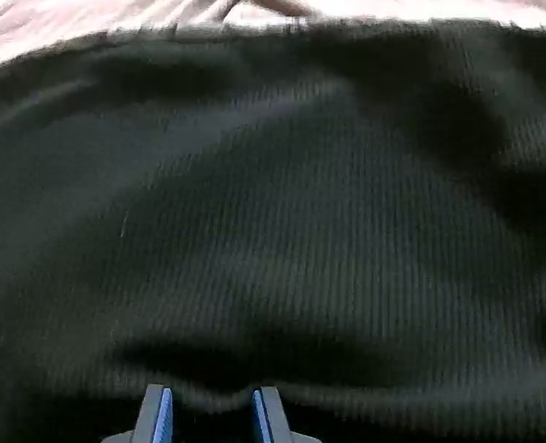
1. Kindly provide the distance between the spot at column 527, row 107 and the spot at column 226, row 354.
A. 12.7 cm
B. 6.5 cm
C. 24.7 cm
D. 3.4 cm
A
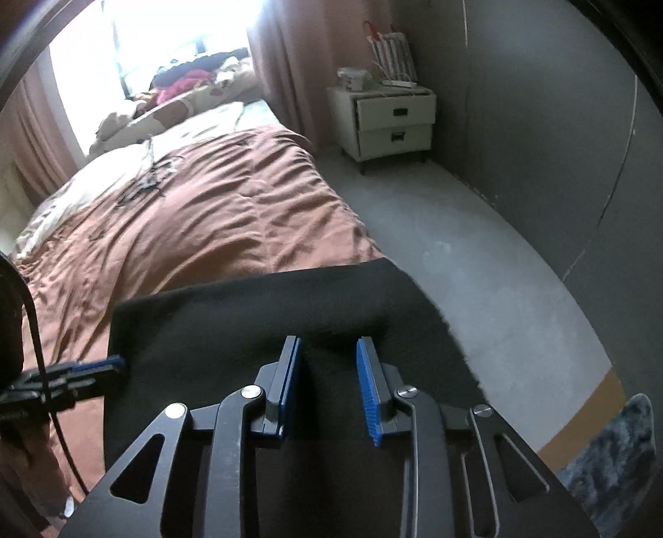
2. Kindly provide the distance between the spot at column 465, row 107 and the spot at column 484, row 278.
A. 375.8 cm
B. 45.3 cm
C. 185.6 cm
D. 91.7 cm
D
